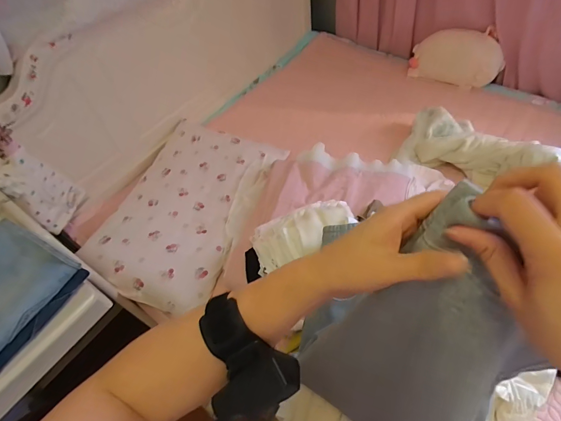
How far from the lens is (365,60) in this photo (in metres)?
1.504

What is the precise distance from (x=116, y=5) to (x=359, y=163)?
2.658 feet

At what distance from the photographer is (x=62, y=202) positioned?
1057mm

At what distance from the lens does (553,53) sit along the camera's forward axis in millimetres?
1206

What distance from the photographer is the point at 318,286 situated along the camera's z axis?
0.260m

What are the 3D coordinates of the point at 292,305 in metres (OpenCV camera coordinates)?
(0.010, 0.075, 0.267)

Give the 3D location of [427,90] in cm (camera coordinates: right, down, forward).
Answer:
(61.0, -49.4, 136.1)

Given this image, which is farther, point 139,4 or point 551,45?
point 551,45

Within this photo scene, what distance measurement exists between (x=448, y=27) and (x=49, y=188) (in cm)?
154.8

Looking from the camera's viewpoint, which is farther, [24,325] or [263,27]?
[263,27]

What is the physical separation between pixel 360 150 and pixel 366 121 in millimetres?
154

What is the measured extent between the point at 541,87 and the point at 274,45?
3.653 ft

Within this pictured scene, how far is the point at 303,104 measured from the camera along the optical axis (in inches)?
55.36

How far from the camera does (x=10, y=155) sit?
35.28 inches

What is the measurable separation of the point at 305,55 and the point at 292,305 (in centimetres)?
150.0

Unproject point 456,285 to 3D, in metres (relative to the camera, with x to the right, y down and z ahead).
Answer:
(0.126, 0.054, 0.235)

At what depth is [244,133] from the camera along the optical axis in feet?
4.397

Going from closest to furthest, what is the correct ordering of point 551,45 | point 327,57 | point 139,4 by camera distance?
point 139,4, point 551,45, point 327,57

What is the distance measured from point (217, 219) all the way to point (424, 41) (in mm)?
1141

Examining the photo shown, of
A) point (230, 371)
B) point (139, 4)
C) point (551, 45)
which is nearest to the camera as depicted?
point (230, 371)

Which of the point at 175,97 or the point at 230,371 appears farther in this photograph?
the point at 175,97

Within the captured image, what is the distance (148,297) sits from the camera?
0.954 meters

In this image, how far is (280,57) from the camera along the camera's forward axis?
1.549 metres
